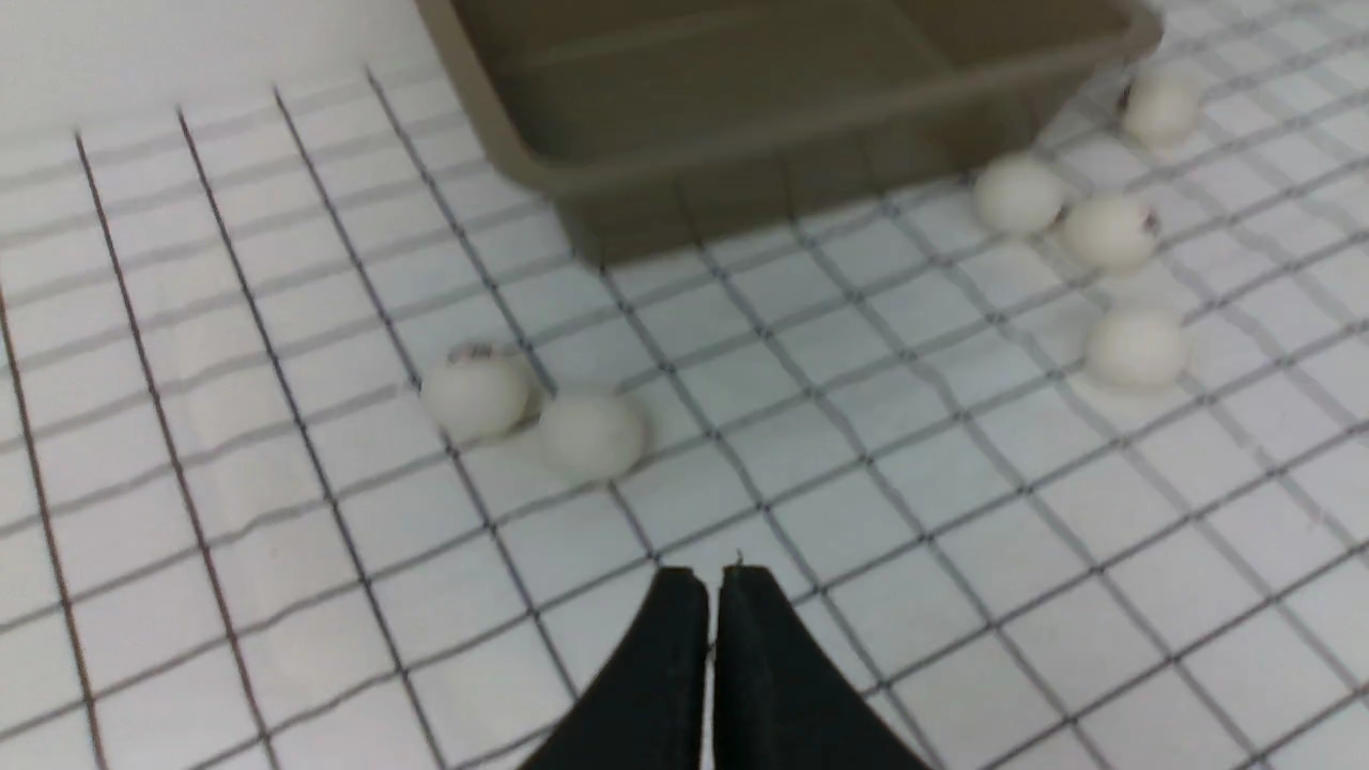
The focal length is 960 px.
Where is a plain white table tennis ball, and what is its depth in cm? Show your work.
Position in the image: (1138, 351)
Opposite edges: (1086, 348), (1189, 348)
Size in pixels = 1189 - 1086 = 103 px
Physical size ≈ 4.5 cm
Depth = focal length × physical size / size in pixels = 960 × 4.5 / 103 = 41.9 cm
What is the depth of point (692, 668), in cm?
9.0
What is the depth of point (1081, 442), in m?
0.419
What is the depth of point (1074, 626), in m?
0.364
